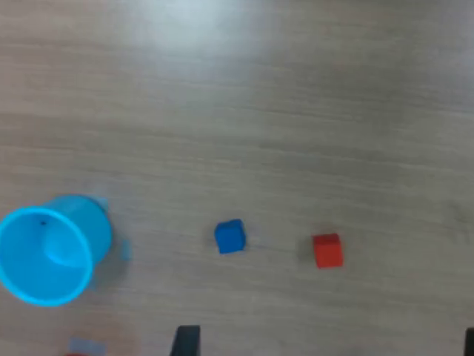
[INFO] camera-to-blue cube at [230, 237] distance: 45.6 cm
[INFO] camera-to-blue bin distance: 49.9 cm
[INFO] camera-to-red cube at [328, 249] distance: 44.8 cm
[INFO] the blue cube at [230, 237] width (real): 3.4 cm
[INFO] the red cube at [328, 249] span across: 2.7 cm
